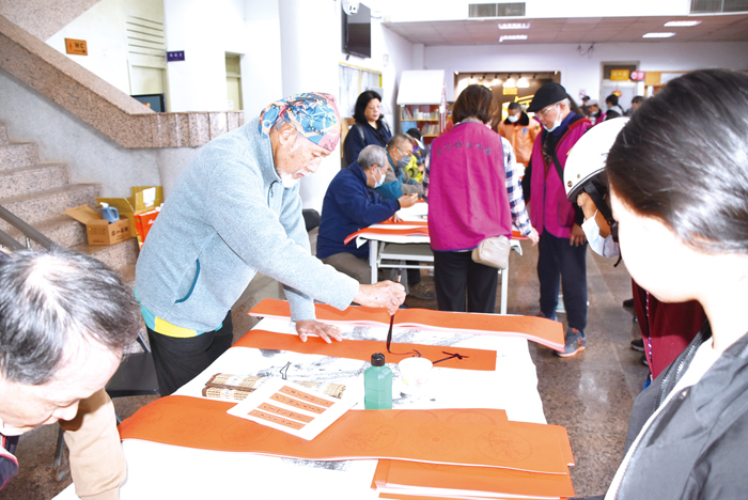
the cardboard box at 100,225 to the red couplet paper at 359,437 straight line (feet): 9.9
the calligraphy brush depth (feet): 6.8
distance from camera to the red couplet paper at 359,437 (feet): 5.1
